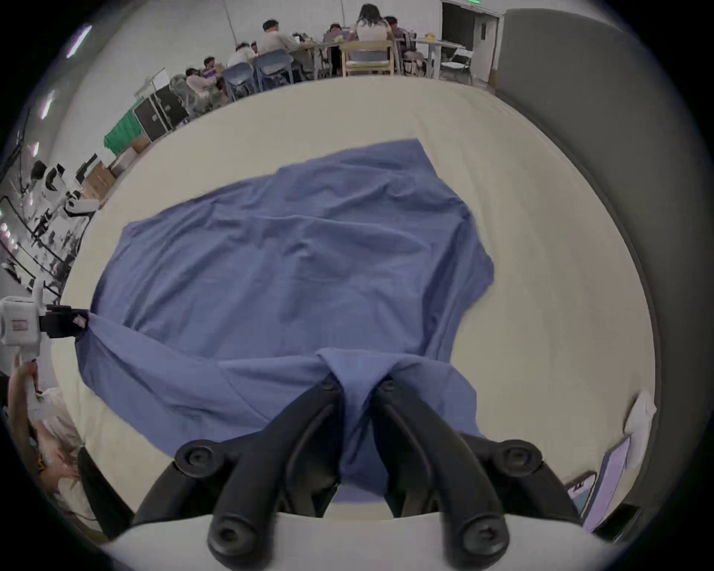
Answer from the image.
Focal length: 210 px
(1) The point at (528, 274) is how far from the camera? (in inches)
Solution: The camera is 7.0 in from the point at (528, 274).
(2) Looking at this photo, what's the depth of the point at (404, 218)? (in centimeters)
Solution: It's 23.1 cm away.
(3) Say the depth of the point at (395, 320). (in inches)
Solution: Approximately 7.2 in.
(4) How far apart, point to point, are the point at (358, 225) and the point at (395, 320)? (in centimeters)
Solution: It's about 11.5 cm.
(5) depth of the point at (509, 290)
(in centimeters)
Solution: Somewhere near 17.2 cm.
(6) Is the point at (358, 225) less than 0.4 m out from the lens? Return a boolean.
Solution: True
